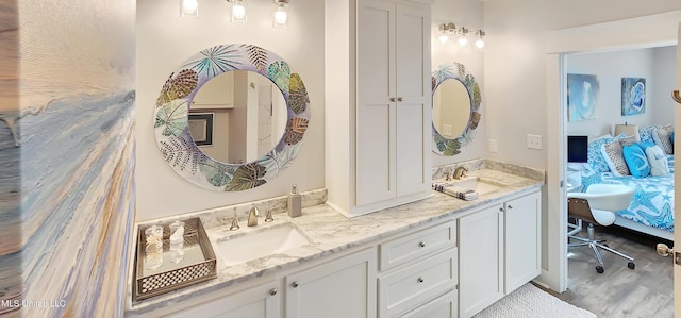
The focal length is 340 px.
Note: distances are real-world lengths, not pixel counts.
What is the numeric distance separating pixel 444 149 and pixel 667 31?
4.97ft

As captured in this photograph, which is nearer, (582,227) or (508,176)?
(508,176)

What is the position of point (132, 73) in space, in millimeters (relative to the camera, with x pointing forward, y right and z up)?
(1075, -650, 266)

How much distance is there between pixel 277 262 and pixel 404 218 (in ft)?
2.67

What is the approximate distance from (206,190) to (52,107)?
1652mm

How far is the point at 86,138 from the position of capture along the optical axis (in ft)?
1.28

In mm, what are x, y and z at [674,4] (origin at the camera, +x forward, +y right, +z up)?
(2029, 1968, 910)

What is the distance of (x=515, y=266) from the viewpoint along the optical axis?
259 cm

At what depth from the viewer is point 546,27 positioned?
2.64 metres

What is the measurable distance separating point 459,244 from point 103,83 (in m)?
2.09

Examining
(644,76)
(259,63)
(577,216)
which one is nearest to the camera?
(259,63)

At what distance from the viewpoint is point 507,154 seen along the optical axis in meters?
3.01

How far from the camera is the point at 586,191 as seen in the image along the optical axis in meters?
3.62

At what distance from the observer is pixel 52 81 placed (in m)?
0.28

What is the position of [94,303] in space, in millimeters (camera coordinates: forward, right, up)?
(443, -317, -186)

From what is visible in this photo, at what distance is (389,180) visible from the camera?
6.98 ft

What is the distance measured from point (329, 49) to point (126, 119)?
4.65ft

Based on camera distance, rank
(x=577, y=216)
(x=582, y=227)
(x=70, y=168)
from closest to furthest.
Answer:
(x=70, y=168) < (x=577, y=216) < (x=582, y=227)

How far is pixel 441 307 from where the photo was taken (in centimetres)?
210

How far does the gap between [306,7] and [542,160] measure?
2150 millimetres

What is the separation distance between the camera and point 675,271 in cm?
149

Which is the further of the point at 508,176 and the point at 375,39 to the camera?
the point at 508,176

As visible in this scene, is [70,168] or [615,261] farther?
[615,261]
